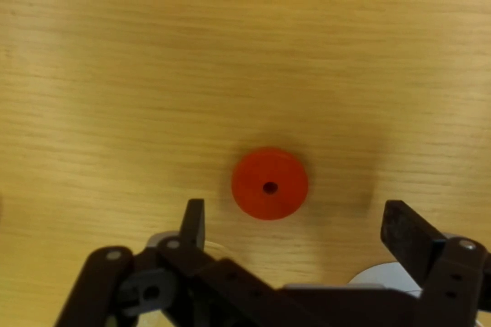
Question: Would the orange block make it through a 9cm-wide passage?
Answer: yes

Question: Please estimate how far the orange block at pixel x=269, y=172 lies from the desk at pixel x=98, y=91. [centimeters]
Answer: 8.9cm

Question: Checking: how far is the desk from my camera right now (centimeters)?
Answer: 15.7cm

